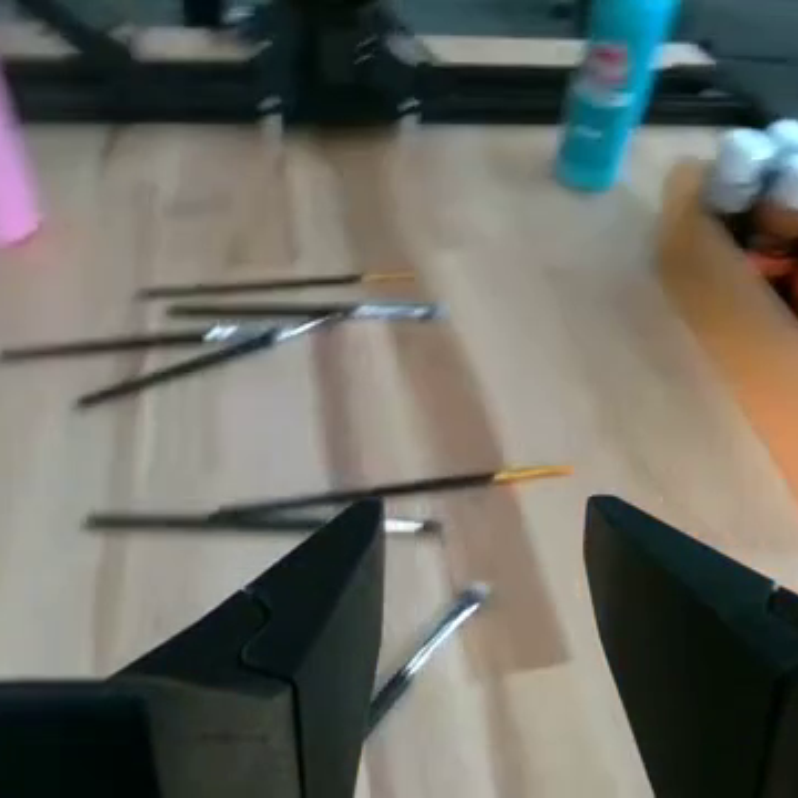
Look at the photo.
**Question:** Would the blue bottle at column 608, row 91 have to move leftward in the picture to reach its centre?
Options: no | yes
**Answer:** yes

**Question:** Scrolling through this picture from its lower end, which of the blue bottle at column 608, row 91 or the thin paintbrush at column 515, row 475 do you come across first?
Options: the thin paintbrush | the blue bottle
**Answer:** the thin paintbrush

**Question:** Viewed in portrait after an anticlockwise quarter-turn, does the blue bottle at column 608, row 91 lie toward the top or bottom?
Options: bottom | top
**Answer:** top

